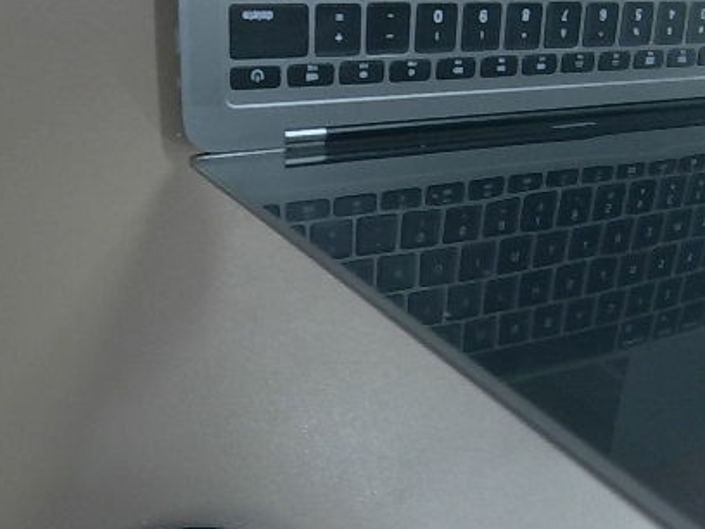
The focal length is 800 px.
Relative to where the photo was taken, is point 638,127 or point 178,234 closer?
point 178,234

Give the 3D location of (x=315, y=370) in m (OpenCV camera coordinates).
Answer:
(-0.014, 0.040, 0.301)

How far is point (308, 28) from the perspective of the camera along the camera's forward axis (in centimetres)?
25.0

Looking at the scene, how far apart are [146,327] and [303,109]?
8.8 cm

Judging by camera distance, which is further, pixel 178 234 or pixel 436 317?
pixel 178 234

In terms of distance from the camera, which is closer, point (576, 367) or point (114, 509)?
point (576, 367)

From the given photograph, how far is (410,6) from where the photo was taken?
0.27 meters

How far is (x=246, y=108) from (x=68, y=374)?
102 mm

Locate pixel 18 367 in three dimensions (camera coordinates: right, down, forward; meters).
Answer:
(-0.103, 0.032, 0.244)

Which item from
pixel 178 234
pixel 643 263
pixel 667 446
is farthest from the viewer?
pixel 178 234

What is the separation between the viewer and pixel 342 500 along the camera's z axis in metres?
0.33

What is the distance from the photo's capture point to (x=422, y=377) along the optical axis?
0.33 meters

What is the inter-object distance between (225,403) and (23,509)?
74 mm

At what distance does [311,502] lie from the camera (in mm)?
318

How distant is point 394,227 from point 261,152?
0.260 feet

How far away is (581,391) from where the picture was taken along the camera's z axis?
123mm

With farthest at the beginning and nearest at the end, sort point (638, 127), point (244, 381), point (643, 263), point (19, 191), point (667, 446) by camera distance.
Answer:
1. point (638, 127)
2. point (244, 381)
3. point (19, 191)
4. point (643, 263)
5. point (667, 446)

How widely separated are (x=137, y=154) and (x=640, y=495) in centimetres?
18.5

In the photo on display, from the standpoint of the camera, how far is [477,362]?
0.427ft

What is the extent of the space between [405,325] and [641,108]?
233mm

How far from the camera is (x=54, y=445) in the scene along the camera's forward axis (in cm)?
25.8

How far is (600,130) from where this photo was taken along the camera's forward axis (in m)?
0.31

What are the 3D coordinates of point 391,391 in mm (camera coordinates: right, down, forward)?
(15, 50, 322)
